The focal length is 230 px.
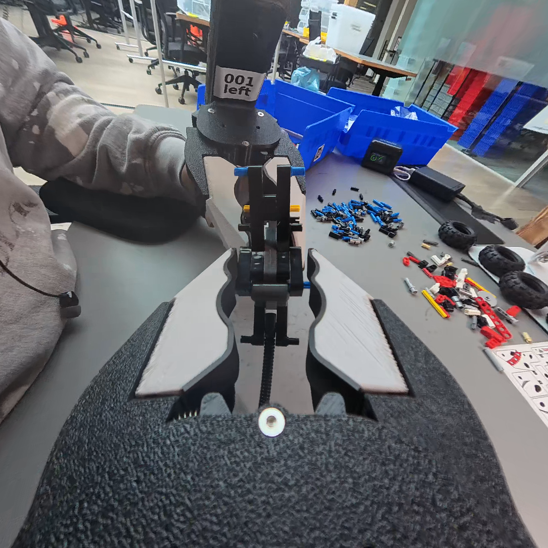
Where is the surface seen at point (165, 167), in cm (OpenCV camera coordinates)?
(-12.4, -12.1, 26.1)

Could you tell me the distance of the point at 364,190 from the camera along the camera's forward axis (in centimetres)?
47.7

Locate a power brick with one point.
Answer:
(435, 183)

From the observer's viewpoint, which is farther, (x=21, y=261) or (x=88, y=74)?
(x=88, y=74)

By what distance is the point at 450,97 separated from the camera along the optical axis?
3.971m

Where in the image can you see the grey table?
(133,284)

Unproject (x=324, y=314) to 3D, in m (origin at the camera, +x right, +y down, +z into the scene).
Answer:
(0.019, 0.015, 0.086)

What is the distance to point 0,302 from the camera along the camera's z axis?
15.4cm

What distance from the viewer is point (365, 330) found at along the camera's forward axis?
0.080 meters

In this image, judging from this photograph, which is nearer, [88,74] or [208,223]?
[208,223]

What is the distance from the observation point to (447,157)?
343.0cm

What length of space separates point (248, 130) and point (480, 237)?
1.560 feet

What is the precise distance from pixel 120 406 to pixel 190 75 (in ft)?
13.488

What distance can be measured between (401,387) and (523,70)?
5.209 metres

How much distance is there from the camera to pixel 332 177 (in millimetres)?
490

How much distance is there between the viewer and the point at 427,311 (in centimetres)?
27.9

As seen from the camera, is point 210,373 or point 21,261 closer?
point 210,373

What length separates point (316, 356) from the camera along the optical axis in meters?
0.071

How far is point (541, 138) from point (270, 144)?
5.717 metres
